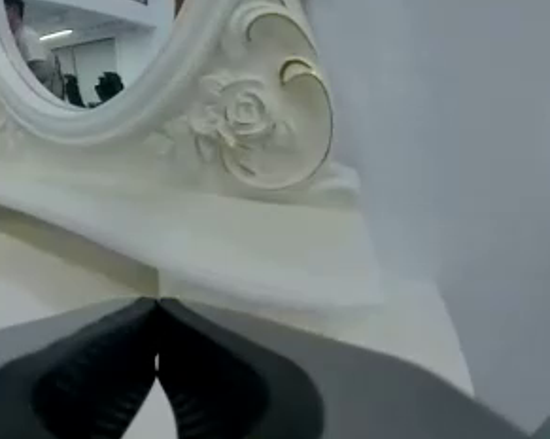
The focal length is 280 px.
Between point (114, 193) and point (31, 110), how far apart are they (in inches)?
8.43

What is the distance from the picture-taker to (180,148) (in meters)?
0.314

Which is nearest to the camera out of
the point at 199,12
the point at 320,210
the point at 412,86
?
the point at 199,12

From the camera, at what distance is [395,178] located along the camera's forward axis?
31.0 centimetres

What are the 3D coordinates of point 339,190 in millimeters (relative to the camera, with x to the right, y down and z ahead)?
(66, -29, 309)

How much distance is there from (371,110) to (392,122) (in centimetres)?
2.4

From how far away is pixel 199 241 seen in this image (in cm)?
24.6

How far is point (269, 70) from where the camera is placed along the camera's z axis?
0.264 m

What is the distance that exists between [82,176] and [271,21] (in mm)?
328

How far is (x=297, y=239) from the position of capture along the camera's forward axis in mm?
268

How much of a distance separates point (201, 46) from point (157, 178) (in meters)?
0.174

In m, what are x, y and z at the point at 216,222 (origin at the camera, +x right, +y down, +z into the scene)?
(-0.056, 0.004, 0.280)

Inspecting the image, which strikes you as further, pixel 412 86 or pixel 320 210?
pixel 320 210

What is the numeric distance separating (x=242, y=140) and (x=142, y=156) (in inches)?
5.50

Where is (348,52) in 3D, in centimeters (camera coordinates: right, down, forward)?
(8.0, -15.2, 25.7)

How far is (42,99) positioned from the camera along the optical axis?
0.318 meters

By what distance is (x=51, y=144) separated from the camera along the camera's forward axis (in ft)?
1.088

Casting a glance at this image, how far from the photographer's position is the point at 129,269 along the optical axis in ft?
1.074

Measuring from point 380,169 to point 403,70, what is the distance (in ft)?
0.321

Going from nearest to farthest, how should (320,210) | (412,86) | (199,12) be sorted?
(199,12), (412,86), (320,210)

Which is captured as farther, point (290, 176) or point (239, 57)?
point (290, 176)

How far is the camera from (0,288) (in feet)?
0.783
